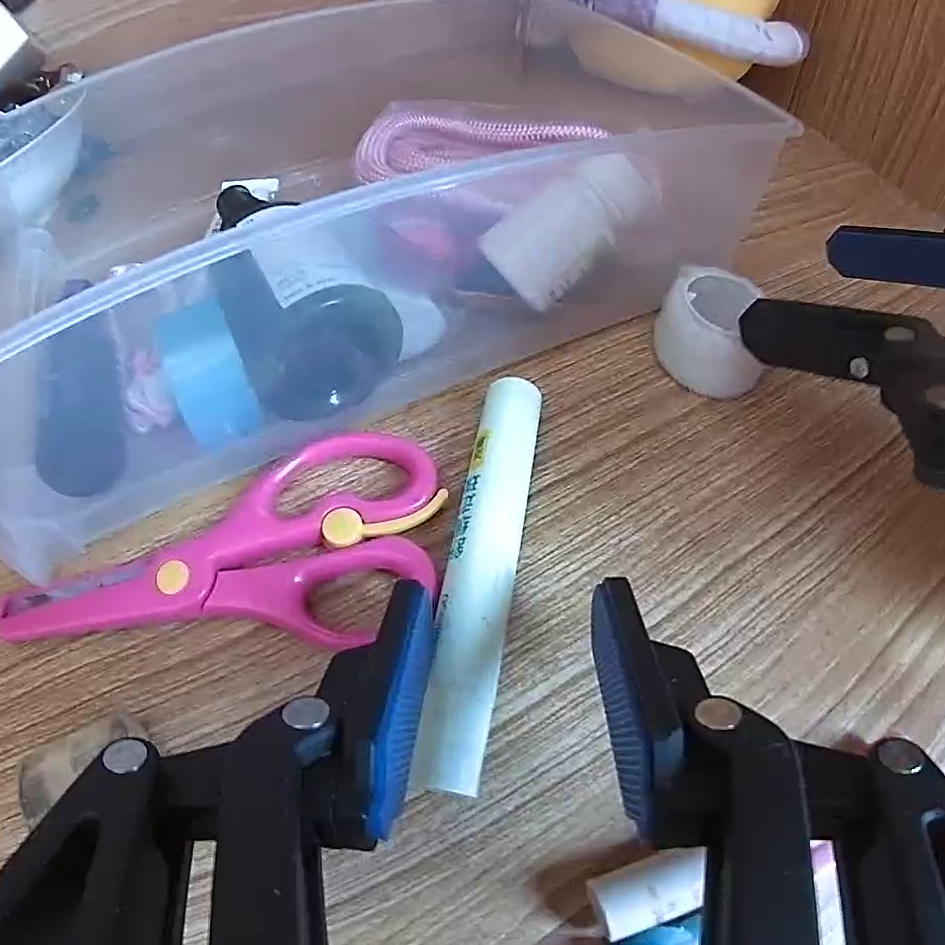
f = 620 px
Prompt: If the left and right halves of the photo were swapped, would the tape roll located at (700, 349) end up in the right half?
Response: no

Prompt: Suppose wrapping paper unrolled sideways across the frame reached the tape roll first and the white tube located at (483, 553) second. Which edge, left or right, did it start at?
Response: right

Prompt: If the picture were mirrored top-to-bottom, would the white tube then sit nearer the bottom edge than the tape roll?
Response: no

Prompt: In a top-to-bottom list of what's in the photo, would the tape roll be placed ahead of the white tube?
Response: yes

